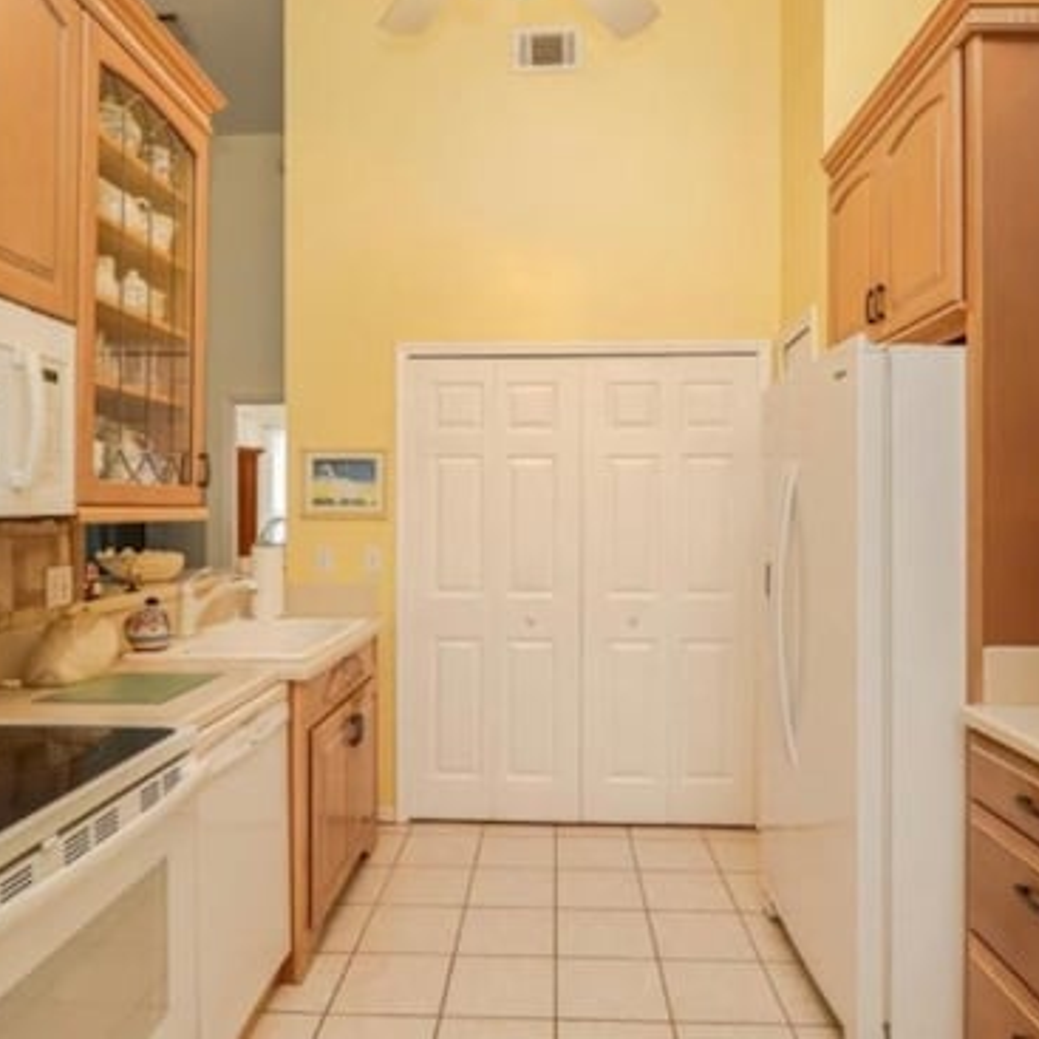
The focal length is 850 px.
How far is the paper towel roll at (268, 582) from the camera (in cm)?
352.1
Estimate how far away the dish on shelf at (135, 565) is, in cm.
269.7
